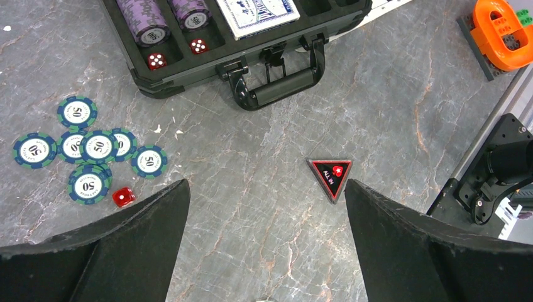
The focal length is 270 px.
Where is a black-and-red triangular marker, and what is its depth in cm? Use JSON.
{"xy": [330, 170], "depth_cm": 37.1}
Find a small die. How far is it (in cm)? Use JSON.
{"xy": [156, 58], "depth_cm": 30.0}
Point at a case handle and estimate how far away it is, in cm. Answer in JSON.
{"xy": [252, 100], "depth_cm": 34.4}
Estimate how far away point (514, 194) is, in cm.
44.8
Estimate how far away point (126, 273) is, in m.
0.08
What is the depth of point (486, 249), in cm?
5.4
